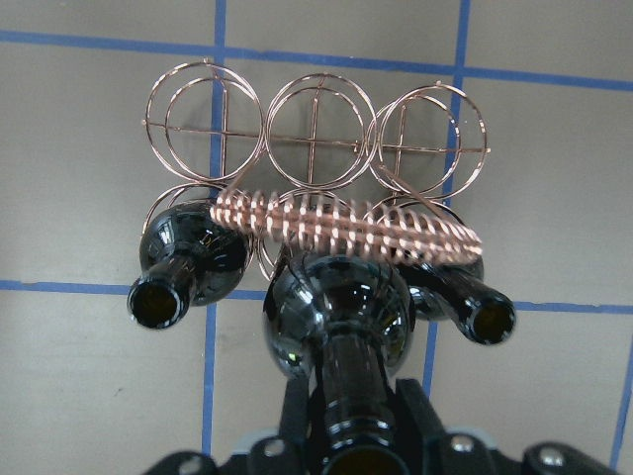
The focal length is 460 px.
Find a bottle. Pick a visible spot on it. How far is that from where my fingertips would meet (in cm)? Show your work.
Where the fingertips would meet: at (353, 406), depth ≈ 16.0 cm
Bottle: at (194, 261), depth ≈ 25.7 cm
Ahead = object depth - fingertip depth = 25.7 - 16.0 = 9.7 cm
Right of the fingertips ≈ -8.3 cm
Down from the fingertips ≈ -4.5 cm
Total distance = sqrt(ahead^2 + right^2 + down^2) = sqrt(9.7^2 + (-8.3)^2 + (-4.5)^2) = 13.5 cm
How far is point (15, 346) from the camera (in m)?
0.466
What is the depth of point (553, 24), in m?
0.452
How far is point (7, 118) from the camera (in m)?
0.432
